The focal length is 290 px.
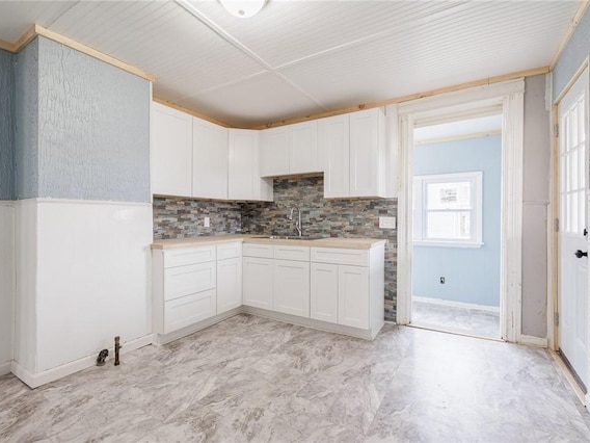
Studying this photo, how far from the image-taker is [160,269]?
8.64ft

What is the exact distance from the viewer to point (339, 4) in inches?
70.4

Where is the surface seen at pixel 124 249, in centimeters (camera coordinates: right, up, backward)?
(-145, -23, -246)

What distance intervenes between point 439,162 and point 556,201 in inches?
79.3

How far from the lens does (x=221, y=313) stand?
10.5ft

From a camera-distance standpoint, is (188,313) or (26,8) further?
(188,313)

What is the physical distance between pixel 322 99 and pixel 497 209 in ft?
9.21

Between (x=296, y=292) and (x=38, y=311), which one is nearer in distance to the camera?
(x=38, y=311)

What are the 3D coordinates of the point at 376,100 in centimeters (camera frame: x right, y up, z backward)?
(90, 134, -325)

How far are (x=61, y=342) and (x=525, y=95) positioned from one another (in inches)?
168

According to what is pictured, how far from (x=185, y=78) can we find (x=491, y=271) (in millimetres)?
4363

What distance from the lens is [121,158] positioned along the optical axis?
2.41m

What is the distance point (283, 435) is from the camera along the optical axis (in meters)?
1.53

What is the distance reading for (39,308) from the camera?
1.98m

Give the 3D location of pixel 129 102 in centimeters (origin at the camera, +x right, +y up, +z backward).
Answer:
(-142, 102, -249)

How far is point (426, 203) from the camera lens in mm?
4504

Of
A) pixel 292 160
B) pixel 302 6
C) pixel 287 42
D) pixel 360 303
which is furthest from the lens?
pixel 292 160

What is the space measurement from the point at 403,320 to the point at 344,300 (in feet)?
2.71

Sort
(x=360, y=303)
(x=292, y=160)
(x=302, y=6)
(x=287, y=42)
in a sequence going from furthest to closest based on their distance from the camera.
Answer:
(x=292, y=160), (x=360, y=303), (x=287, y=42), (x=302, y=6)

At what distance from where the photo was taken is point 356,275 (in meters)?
2.76

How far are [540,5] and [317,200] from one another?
2509mm

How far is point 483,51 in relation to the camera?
230 centimetres

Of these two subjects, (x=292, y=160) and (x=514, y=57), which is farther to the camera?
(x=292, y=160)
